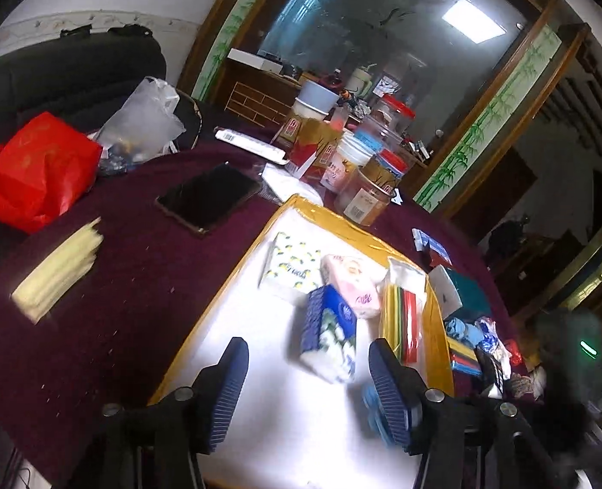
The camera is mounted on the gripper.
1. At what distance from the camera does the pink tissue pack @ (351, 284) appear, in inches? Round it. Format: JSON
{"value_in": 11}
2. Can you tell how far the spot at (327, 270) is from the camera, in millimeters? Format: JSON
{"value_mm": 279}
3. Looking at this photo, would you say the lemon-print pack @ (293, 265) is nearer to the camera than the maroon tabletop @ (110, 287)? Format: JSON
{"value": false}
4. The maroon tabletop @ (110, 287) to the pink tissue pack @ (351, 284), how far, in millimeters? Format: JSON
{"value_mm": 232}
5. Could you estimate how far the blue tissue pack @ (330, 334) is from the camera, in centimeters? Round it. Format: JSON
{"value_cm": 19}
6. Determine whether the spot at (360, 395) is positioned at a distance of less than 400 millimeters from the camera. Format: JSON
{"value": true}
